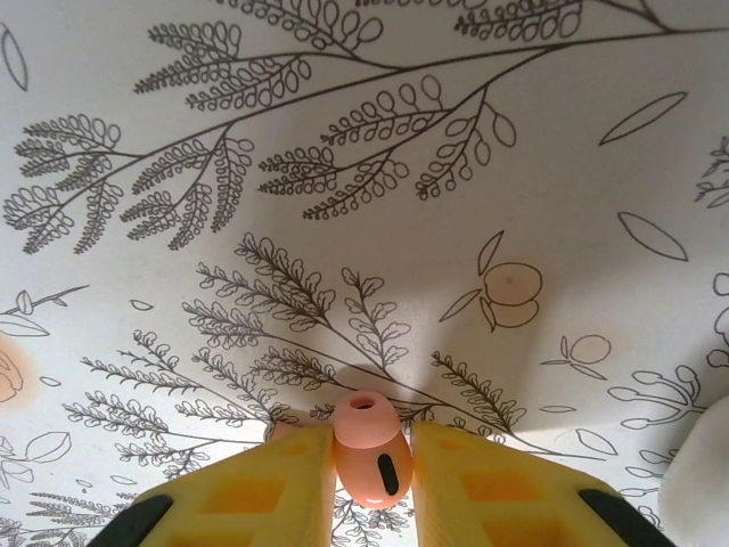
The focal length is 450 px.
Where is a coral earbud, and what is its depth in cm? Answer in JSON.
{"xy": [373, 458], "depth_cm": 8.4}
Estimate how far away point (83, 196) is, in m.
0.074
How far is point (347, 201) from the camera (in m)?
0.069
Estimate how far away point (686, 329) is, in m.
0.075
